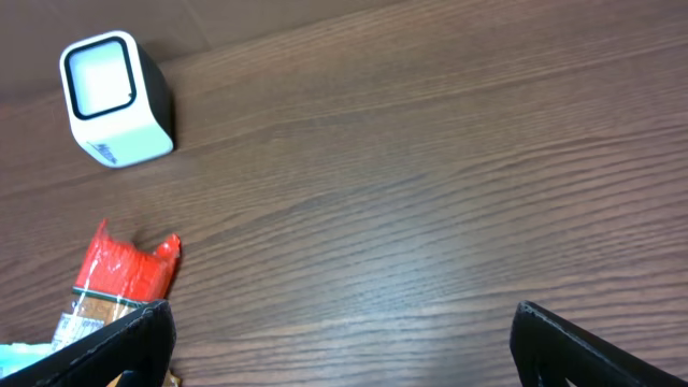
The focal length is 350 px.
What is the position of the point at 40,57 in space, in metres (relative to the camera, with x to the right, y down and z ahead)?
(-0.401, -0.179, 0.461)

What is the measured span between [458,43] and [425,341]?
13.14 inches

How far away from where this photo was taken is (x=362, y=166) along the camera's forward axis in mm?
363

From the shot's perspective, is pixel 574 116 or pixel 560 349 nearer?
pixel 560 349

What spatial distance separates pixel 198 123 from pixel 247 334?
259 millimetres

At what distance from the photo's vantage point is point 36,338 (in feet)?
1.115

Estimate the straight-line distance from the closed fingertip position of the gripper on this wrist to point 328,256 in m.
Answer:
0.235

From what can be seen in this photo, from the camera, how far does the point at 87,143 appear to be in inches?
14.62

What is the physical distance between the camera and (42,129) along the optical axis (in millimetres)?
467

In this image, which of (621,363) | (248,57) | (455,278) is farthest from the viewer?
(248,57)

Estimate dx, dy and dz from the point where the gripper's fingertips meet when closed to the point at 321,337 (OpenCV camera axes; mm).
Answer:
(-16, 90, 204)

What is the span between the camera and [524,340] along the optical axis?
0.088 m

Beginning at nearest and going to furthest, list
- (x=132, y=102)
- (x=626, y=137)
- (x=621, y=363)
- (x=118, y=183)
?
(x=621, y=363) < (x=626, y=137) < (x=132, y=102) < (x=118, y=183)

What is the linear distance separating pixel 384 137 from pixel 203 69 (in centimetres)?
26.9

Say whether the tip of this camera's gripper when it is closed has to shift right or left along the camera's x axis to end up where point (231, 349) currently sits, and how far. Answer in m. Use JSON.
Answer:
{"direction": "left", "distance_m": 0.096}

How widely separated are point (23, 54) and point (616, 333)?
71.8cm

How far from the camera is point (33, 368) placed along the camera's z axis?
2.37 inches

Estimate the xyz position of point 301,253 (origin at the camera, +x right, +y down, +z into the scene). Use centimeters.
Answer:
(-3.7, 5.9, 33.3)

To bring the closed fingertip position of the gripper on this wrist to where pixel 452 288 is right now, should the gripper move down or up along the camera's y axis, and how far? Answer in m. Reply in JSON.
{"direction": "down", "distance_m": 0.048}

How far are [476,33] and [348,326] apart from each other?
1.188ft

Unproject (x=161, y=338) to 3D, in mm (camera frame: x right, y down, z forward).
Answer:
(-46, 38, 90)

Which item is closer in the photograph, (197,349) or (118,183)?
(197,349)

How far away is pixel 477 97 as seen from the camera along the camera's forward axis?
37.7 cm

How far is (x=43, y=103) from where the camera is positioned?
0.489m

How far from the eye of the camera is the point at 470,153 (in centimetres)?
35.0

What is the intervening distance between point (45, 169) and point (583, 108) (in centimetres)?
62.7

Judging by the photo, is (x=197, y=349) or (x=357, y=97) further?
(x=357, y=97)
